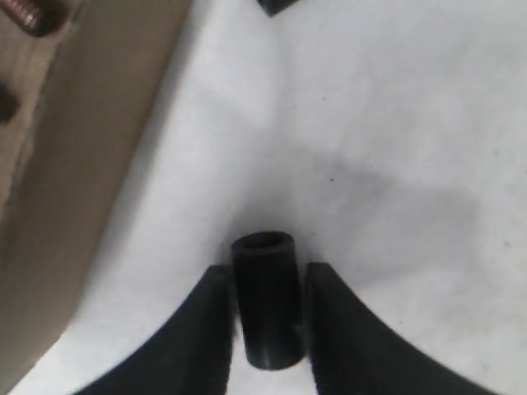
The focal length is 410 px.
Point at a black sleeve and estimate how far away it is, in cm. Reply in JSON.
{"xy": [263, 305], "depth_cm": 10.7}
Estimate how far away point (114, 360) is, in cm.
13.5
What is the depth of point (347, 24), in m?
0.113
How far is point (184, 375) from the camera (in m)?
0.066
